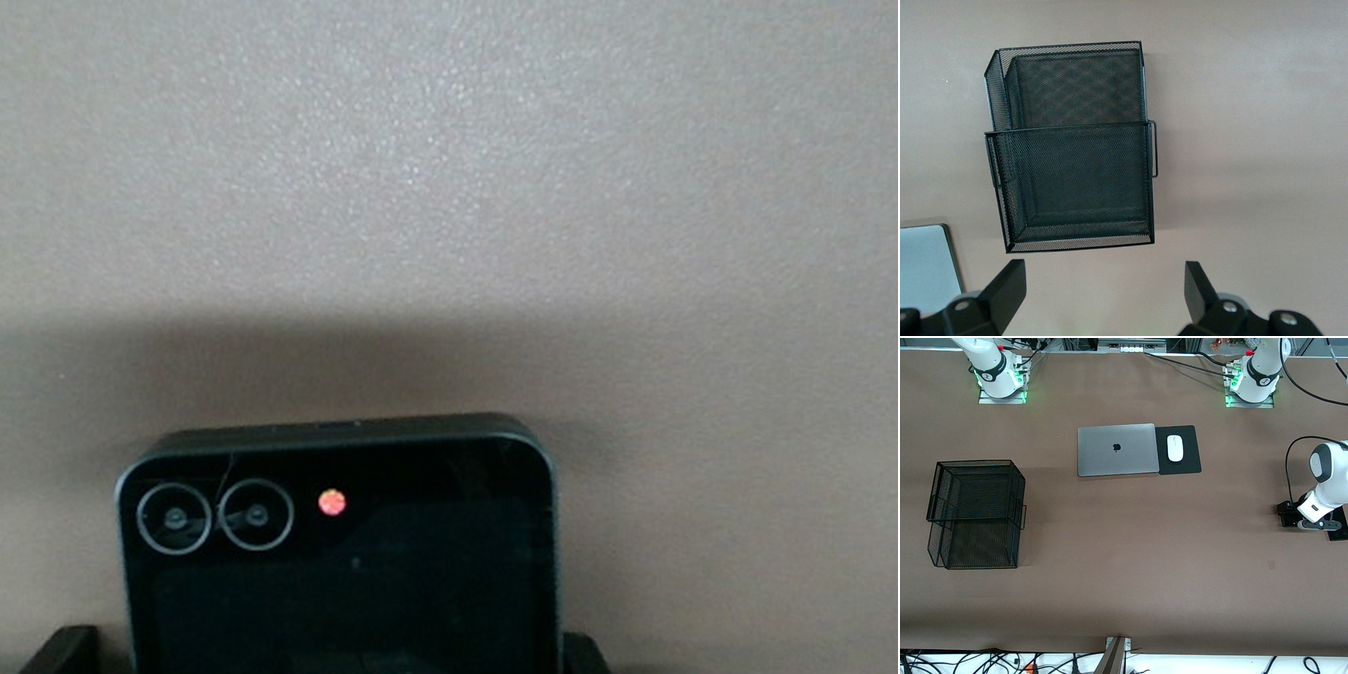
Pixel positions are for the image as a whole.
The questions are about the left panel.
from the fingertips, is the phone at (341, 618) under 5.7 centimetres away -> yes
